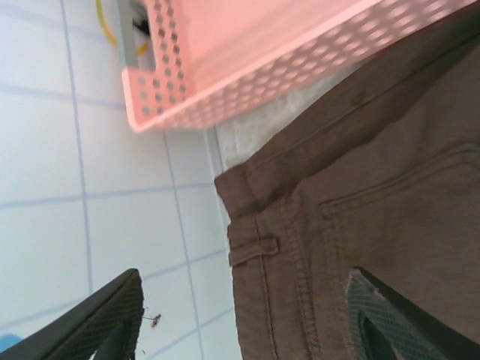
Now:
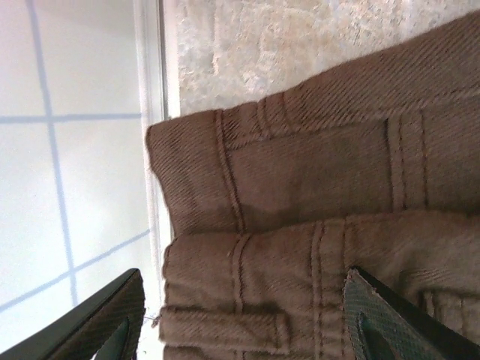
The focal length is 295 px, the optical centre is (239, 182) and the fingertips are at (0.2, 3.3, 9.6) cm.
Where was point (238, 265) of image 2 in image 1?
[254, 220]
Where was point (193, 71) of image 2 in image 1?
[229, 153]
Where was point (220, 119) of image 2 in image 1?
[240, 167]
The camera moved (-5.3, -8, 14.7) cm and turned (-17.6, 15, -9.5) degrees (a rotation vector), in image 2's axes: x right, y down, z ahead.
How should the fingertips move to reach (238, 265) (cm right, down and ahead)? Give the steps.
Match in image 1: (254, 220)
Lens distortion: small
Without the rotation = (254, 220) rotated by (17.6, -15, 9.5) degrees = (176, 124)
Disparity in y = 124 - 265 = -141 px
Pixels from centre = 124 - 182 = -58 px
Depth = (focal length * move down - pixels from centre * move ahead) / disparity = (295 * (-8) - (-58) * 14.7) / (-141) = (-2360 - (-852.6)) / (-141) = -1507.4 / (-141) = 10.7 cm
Right of the camera = (x - centre x) * depth / focal length = (238 - 239) * 10.7 / 295 = 0.0 cm
Down from the camera = (y - centre y) * depth / focal length = (265 - 182) * 10.7 / 295 = 3.0 cm
Offset = (right, down, depth) - fingertips = (0.0, 3.0, 10.7) - (0.2, 3.3, 9.6) = (-0.2, -0.3, 1.1) cm
Would closing now pinch that exact spot? maybe
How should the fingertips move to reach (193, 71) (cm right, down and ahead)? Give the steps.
Match in image 1: (229, 153)
Lens distortion: small, but there's too little parallax to triangulate reliably
Depth ≈ 12.7 cm
Right of the camera = (x - centre x) * depth / focal length = (193 - 239) * 12.7 / 295 = -2.0 cm
Down from the camera = (y - centre y) * depth / focal length = (71 - 182) * 12.7 / 295 = -4.8 cm
Offset = (right, down, depth) - fingertips = (-2.0, -4.8, 12.7) - (0.2, 3.3, 9.6) = (-2.2, -8.1, 3.1) cm
Would closing now pinch that exact spot? no
